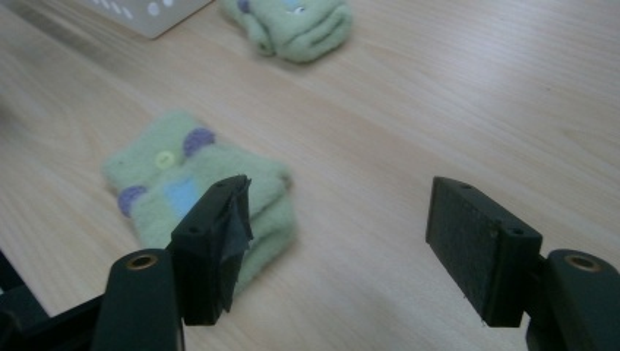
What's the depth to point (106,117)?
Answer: 22.4 cm
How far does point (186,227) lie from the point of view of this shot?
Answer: 7.0 cm
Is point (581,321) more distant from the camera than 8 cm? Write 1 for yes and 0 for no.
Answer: 0
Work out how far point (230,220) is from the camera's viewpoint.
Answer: 8.1 cm
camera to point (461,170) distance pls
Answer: 17.8 cm
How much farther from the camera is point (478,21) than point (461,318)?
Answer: 10.9 cm
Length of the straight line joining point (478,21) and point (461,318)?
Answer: 22.3 cm
